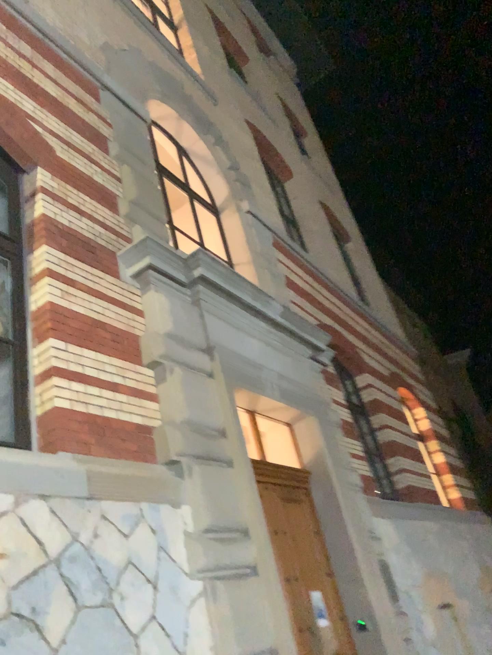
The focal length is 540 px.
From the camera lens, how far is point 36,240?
163 inches

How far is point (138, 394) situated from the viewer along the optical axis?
13.0 feet

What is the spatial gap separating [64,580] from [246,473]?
1860 millimetres

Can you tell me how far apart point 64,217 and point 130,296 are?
0.82 meters

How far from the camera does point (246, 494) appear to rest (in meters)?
4.13

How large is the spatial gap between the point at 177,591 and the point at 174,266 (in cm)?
265

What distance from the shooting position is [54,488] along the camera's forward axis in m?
2.85

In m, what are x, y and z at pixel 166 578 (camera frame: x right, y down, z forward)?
(-0.46, 1.51, 3.19)

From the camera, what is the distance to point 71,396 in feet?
11.4

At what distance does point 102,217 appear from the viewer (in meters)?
4.71

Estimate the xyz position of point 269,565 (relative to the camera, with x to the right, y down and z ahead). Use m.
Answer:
(0.17, 1.74, 3.85)

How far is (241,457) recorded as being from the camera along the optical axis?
171 inches

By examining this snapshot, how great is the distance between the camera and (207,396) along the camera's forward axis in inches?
173

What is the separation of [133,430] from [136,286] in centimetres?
132

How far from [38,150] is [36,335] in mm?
1683

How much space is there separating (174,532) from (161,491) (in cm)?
27

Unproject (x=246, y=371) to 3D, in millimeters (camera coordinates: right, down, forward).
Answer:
(11, 453, 4895)

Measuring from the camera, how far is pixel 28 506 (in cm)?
268
